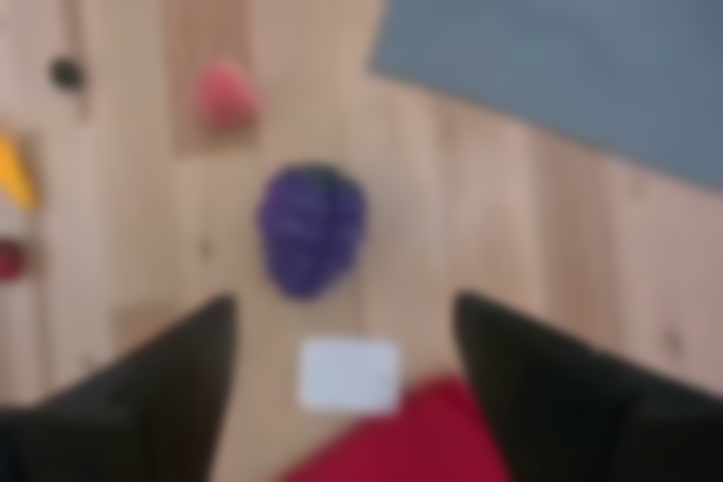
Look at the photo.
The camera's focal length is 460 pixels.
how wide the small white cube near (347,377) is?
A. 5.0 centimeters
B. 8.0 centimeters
A. 5.0 centimeters
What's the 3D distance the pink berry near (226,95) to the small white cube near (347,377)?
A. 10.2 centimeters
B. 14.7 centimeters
B. 14.7 centimeters
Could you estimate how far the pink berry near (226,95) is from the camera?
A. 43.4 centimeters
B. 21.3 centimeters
B. 21.3 centimeters
